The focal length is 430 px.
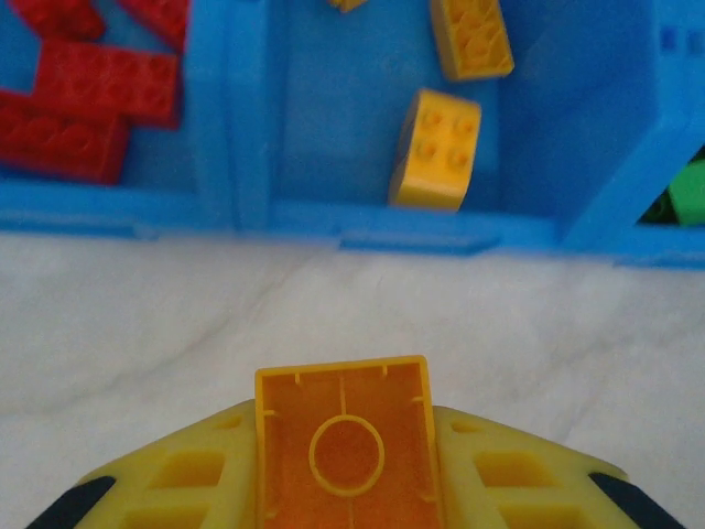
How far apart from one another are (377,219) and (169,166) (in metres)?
0.119

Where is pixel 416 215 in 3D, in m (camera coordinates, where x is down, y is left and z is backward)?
(-0.022, -0.030, -0.187)

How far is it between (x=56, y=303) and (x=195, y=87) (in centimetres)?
15.1

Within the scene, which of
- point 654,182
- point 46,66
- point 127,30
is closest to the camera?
point 654,182

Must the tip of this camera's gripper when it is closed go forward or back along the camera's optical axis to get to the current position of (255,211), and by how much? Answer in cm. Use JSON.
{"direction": "forward", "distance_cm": 7.1}

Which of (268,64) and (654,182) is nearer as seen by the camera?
(268,64)

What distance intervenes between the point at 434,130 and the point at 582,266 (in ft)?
0.414

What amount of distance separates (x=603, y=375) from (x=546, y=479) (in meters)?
0.223

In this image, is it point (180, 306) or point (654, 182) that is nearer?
point (654, 182)

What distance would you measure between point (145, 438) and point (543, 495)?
0.207m

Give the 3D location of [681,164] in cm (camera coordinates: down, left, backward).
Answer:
(-3.7, -12.2, -15.6)

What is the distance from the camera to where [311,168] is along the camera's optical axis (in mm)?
236

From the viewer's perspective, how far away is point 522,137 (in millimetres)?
229

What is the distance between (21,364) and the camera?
8.22 inches

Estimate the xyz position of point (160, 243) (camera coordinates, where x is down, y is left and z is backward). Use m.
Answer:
(-0.012, 0.097, -0.224)

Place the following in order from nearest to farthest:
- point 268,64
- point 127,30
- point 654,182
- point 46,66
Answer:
point 268,64, point 654,182, point 46,66, point 127,30

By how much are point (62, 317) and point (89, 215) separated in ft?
0.253

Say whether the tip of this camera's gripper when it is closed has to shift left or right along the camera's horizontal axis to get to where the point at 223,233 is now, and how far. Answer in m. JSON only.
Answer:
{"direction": "left", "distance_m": 0.050}

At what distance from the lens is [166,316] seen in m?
0.220

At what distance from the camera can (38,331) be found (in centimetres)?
21.1

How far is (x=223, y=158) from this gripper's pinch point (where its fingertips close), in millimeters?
98

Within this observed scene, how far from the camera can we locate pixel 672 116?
0.471 ft

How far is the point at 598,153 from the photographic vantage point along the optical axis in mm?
172

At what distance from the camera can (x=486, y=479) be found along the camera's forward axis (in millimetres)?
64

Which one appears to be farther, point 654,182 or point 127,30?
point 127,30

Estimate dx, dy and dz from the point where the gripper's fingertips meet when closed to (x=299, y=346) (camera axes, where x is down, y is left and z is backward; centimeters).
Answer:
(0.7, 2.6, -13.4)

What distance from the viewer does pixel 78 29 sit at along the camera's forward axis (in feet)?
0.695
